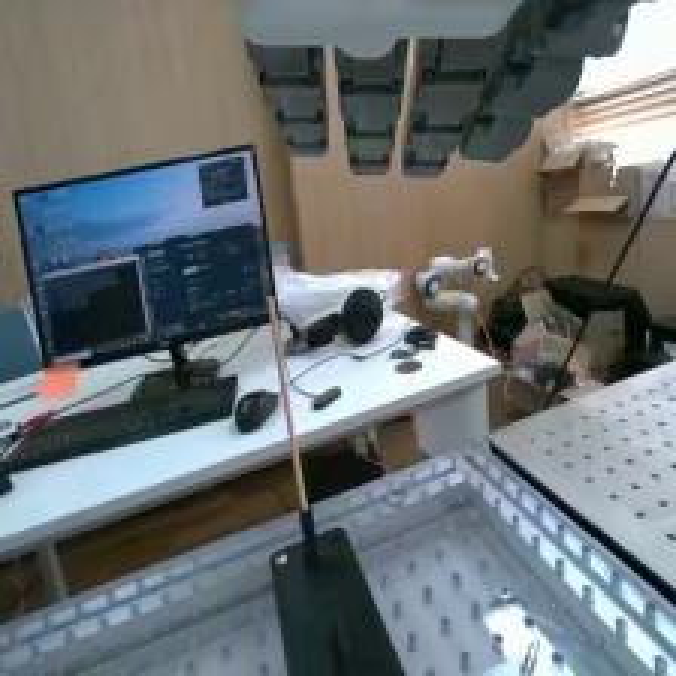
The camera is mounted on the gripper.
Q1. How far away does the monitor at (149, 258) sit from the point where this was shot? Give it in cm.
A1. 97.4 cm

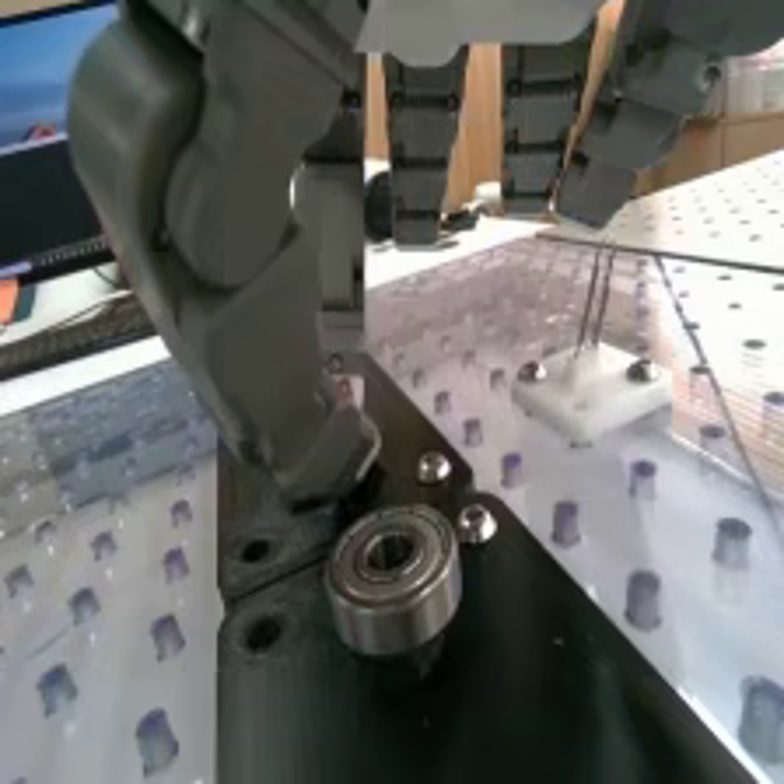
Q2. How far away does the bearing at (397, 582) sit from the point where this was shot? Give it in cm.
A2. 8.0 cm

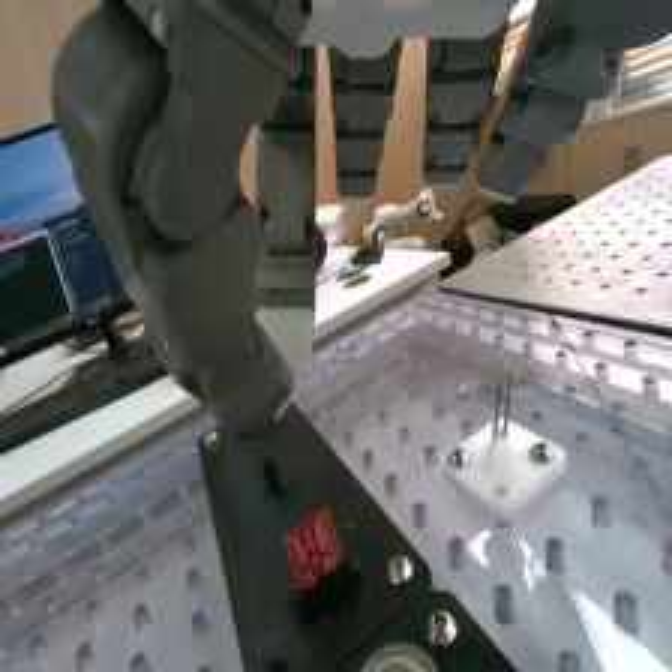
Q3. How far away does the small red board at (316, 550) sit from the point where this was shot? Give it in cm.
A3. 15.6 cm

